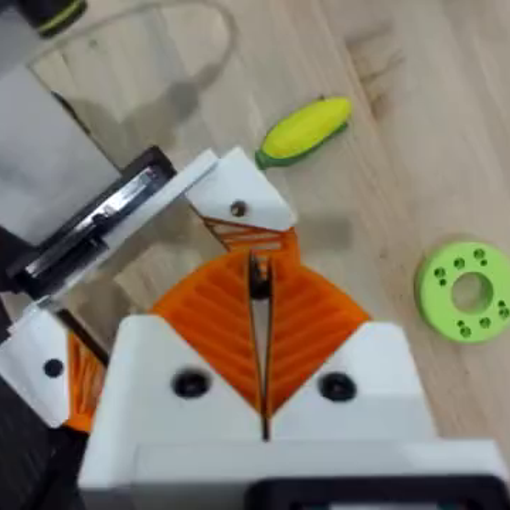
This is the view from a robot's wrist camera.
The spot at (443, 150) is 0.0 centimetres above the work surface.
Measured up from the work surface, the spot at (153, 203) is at 19.1 centimetres.
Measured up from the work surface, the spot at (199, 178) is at 18.3 centimetres.
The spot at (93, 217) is 18.9 centimetres above the work surface.
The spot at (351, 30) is 0.0 centimetres above the work surface.
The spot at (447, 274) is 1.9 centimetres above the work surface.
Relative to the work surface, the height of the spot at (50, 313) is 17.9 centimetres.
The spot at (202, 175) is 18.7 centimetres above the work surface.
